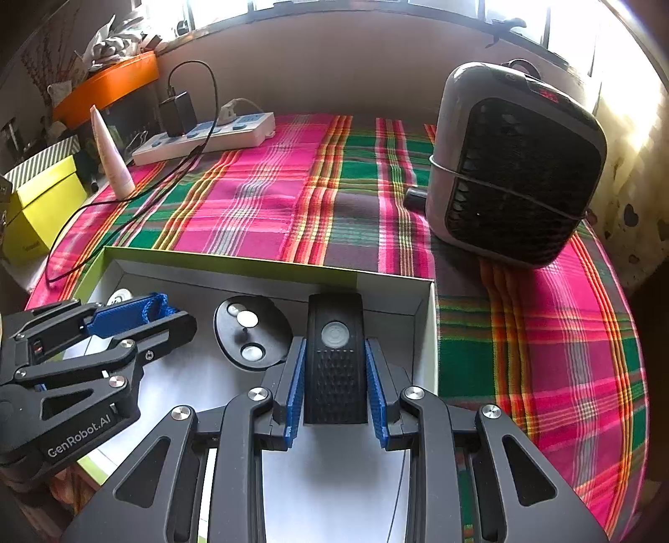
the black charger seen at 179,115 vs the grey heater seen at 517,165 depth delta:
17.1 cm
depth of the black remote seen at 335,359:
10.6 cm
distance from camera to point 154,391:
11.8 cm
